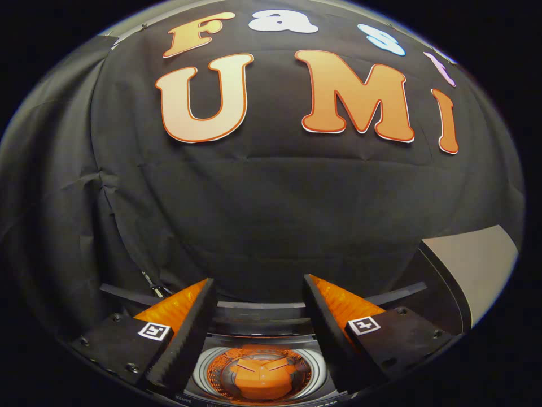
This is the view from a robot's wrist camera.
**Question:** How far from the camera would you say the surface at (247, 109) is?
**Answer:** Estimated at 43.2 centimetres.

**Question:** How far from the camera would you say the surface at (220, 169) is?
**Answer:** Estimated at 50.7 centimetres.

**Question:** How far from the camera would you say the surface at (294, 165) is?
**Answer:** Estimated at 49.0 centimetres.

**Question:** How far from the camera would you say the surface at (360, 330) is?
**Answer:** Estimated at 5.8 centimetres.

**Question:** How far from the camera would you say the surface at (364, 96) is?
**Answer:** Estimated at 38.9 centimetres.

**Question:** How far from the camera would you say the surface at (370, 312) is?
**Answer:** Estimated at 7.9 centimetres.

